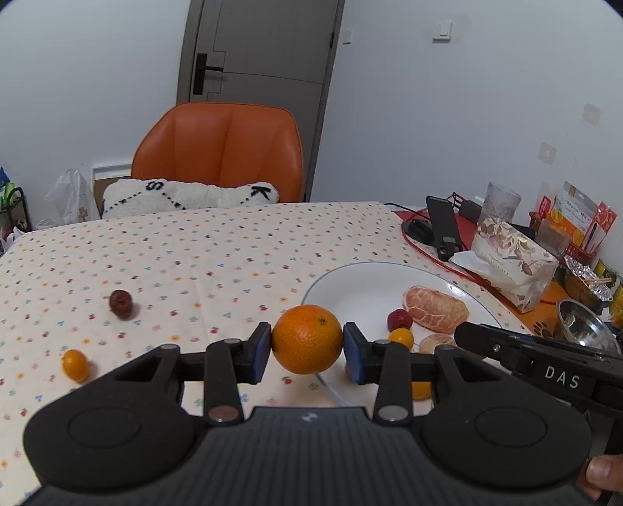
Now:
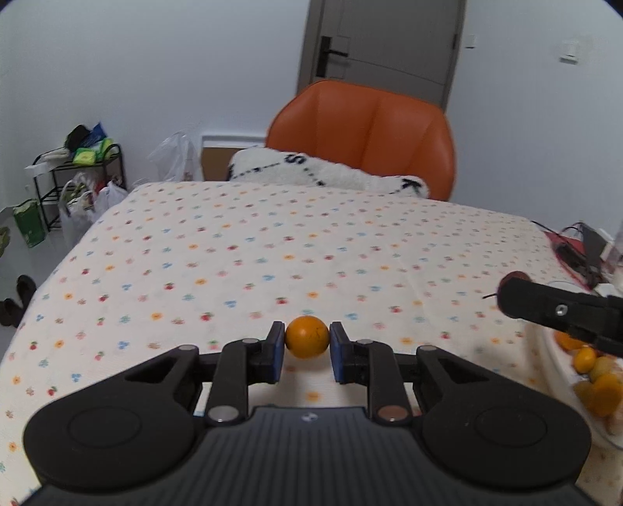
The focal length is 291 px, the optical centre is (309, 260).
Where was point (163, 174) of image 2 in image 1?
[62, 213]
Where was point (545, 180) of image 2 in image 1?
[423, 159]
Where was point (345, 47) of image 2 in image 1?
[221, 62]
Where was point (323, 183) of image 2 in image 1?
[179, 205]
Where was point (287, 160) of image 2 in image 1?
[147, 187]
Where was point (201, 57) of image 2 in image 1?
[87, 91]
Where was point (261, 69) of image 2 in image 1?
[141, 94]
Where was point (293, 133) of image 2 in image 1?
[154, 161]
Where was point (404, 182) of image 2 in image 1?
[253, 190]
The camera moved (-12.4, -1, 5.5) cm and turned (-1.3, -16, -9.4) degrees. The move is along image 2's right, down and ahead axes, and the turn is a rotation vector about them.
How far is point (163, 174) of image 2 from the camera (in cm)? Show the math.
In image 1: (62, 213)
Lens distortion: too large to triangulate
Depth by eye ≈ 126.3 cm
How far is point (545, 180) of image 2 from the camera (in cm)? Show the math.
In image 1: (423, 159)
Lens distortion: too large to triangulate
Depth by eye ≈ 79.1 cm
